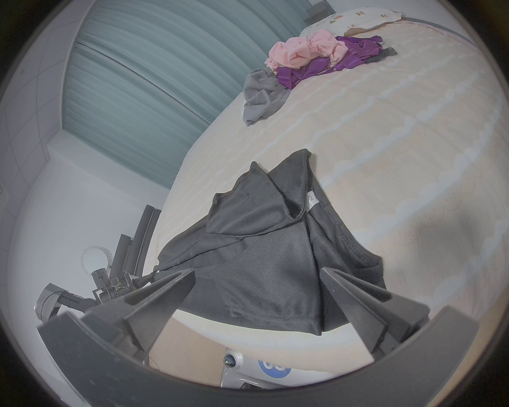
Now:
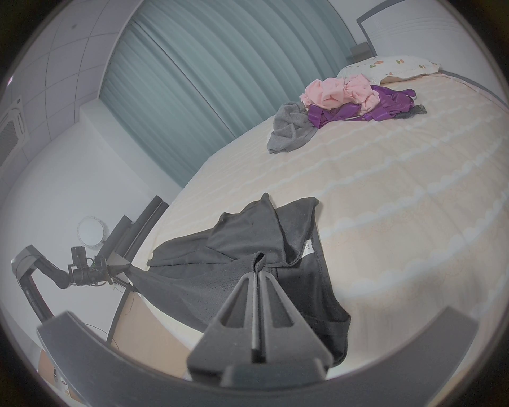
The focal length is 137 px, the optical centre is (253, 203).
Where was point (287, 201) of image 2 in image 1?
[277, 162]
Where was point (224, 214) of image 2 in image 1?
[216, 195]
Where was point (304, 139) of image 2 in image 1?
[279, 102]
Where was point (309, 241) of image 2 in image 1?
[311, 192]
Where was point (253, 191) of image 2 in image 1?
[240, 165]
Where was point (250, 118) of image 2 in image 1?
[220, 101]
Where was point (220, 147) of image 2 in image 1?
[196, 138]
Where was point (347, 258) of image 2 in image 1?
[357, 199]
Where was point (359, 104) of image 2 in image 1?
[328, 56]
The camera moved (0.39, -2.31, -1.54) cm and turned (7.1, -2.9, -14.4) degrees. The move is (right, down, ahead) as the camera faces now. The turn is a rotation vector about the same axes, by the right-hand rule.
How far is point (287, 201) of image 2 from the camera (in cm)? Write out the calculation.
Match in image 1: (277, 162)
Lens distortion: small
Corrected for the turn = (277, 162) rotated by (-7.1, 2.9, 14.4) degrees = (291, 187)
Shift in y = 187 − 201 = -14 px
Pixels from centre = 187 − 203 = -16 px
Depth = (focal length × move down − pixels from centre × move ahead) ÷ shift = (137 × (-2.31) − (-16) × (-1.54)) ÷ (-14) = (-316.47 − 24.64) ÷ (-14) = -341.11 ÷ (-14) = 24.4 cm
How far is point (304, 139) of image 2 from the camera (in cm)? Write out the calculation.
Match in image 1: (279, 102)
Lens distortion: too large to triangulate
Estimated depth ≈ 35.7 cm
